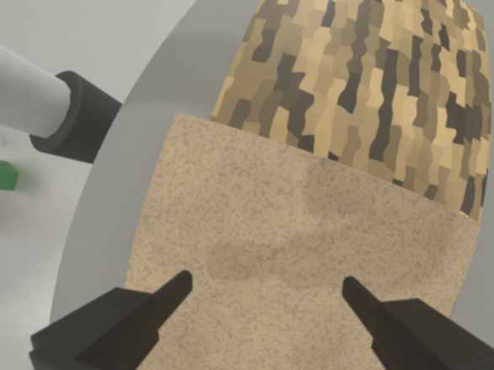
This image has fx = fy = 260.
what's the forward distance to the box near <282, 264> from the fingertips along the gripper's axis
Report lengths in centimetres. 2.9
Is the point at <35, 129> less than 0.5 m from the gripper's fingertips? yes
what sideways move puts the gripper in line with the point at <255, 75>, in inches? left 0.4
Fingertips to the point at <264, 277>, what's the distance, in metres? 0.030
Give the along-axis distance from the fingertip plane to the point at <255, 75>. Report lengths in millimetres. 60
